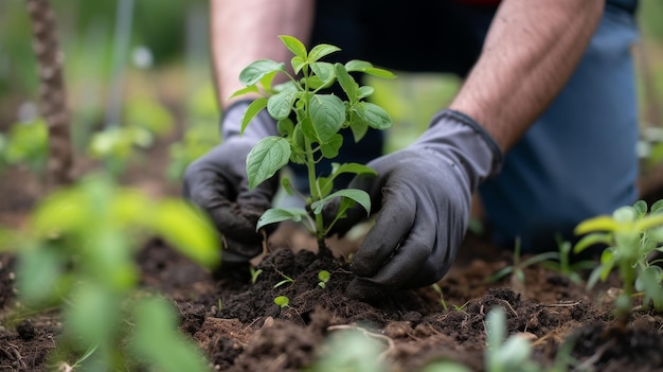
farther from viewpoint the green leaf @ (x=187, y=231) vs the gardening glove @ (x=420, y=205) ... The gardening glove.
the plant stem @ (x=316, y=198) camera depth ... 91.1cm.
the gardening glove @ (x=420, y=205) physical width ... 10.3cm.
the green leaf @ (x=187, y=231) width, estimated ... 2.6cm.
